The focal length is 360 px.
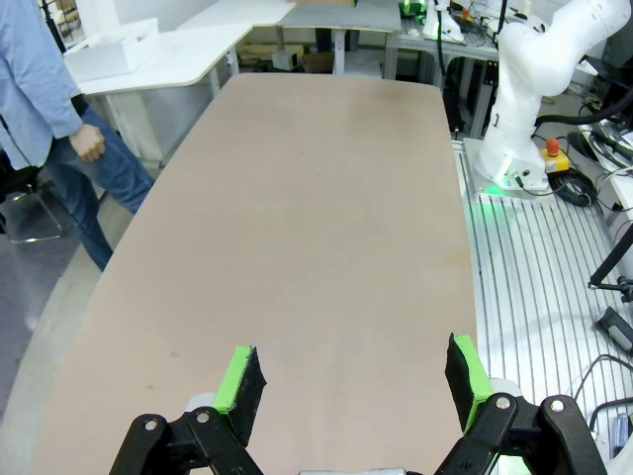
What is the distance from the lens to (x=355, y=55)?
1996mm

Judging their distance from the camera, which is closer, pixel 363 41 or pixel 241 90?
pixel 241 90

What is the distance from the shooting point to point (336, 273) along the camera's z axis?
0.53 m

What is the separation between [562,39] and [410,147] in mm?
415

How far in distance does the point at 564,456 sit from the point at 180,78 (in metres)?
1.23

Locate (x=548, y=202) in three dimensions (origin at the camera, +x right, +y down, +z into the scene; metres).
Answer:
(0.622, -0.111, 0.825)

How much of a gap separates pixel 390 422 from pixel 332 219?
33.7 cm

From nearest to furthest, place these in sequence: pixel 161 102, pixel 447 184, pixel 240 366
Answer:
pixel 240 366 → pixel 447 184 → pixel 161 102

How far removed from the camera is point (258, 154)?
2.368 ft

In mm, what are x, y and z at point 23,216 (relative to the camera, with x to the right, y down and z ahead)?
(-2066, -192, 1910)

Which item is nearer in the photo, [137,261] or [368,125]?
[137,261]

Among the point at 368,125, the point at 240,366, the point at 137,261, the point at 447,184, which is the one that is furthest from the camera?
the point at 368,125

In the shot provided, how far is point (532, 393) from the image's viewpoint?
0.52m

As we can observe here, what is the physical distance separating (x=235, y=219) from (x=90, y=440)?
428 millimetres

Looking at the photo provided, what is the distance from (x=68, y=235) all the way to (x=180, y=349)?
73.74 inches

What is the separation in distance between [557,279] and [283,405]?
0.64 m

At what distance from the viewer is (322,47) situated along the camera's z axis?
6.614 feet

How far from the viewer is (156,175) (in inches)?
83.13

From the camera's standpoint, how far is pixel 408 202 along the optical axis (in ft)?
2.05

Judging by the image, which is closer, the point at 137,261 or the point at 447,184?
the point at 137,261

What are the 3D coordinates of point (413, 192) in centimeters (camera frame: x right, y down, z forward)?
(17.8, -9.4, 64.1)

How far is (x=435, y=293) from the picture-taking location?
506 millimetres

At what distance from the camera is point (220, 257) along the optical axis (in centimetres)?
55.6
